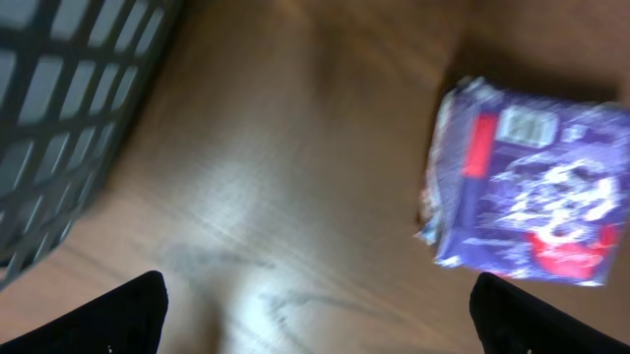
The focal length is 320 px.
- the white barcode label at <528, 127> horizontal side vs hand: right
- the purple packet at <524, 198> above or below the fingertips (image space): above
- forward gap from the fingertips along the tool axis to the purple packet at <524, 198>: 0.11 metres
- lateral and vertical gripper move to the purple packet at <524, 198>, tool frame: right by 0.13 metres, down by 0.03 metres
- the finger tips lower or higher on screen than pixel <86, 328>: higher
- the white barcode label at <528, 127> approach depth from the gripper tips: 0.12 metres
